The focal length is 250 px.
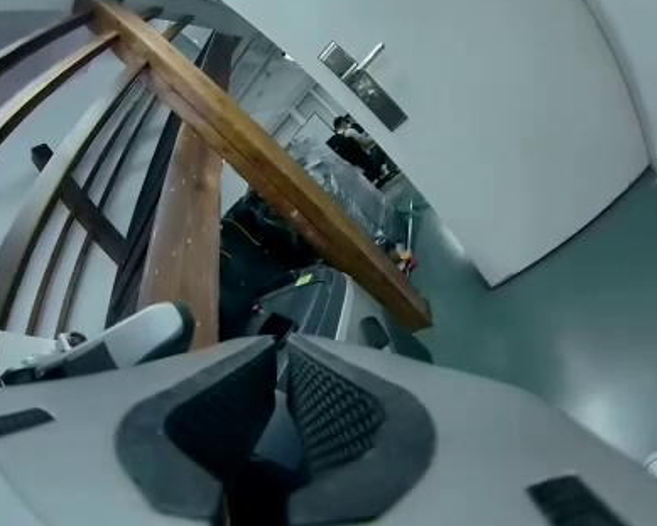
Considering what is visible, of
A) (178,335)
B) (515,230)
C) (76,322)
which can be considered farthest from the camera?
(76,322)

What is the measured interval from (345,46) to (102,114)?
30.06 inches

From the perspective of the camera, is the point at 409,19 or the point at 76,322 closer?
the point at 409,19

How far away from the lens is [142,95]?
7.584ft

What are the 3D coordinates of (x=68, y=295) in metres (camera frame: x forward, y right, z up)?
(1.246, -1.771, -0.318)

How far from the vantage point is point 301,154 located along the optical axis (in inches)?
57.34

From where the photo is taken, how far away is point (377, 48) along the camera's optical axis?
0.57 metres

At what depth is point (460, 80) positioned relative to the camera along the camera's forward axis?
2.116 feet

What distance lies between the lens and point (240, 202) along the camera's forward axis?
165.7cm

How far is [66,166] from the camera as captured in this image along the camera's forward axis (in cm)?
35.1

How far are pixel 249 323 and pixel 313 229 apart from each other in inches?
17.52

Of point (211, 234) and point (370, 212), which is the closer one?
point (211, 234)

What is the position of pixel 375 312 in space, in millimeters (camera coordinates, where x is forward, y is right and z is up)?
(815, 148, -153)

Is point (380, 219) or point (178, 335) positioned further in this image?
point (380, 219)

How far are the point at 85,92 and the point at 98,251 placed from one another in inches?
63.59

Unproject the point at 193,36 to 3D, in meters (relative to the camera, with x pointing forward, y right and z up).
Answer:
(1.834, -1.395, 2.442)

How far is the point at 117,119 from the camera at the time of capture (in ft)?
6.28

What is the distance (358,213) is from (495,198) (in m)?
0.85

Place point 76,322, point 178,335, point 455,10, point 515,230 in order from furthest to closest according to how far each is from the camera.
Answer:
point 76,322
point 515,230
point 455,10
point 178,335

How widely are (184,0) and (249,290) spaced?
81.49 inches

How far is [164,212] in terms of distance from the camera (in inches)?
24.34

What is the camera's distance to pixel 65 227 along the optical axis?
1.32 metres

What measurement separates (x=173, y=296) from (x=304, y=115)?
173.13 inches
